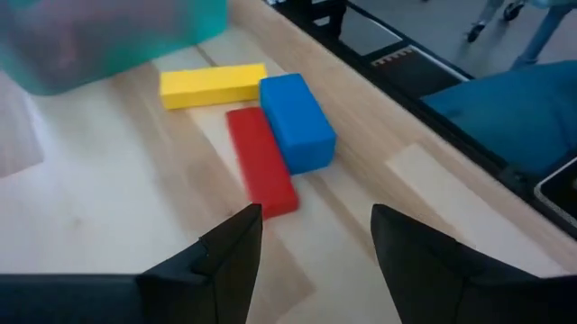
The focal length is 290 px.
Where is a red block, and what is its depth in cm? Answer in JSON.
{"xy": [262, 162], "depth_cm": 16.9}
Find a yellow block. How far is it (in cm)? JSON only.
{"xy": [214, 85], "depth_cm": 20.7}
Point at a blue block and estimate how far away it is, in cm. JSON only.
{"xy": [297, 121], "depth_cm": 17.2}
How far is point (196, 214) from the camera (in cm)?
16.2
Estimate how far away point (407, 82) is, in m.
1.610
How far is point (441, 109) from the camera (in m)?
0.600
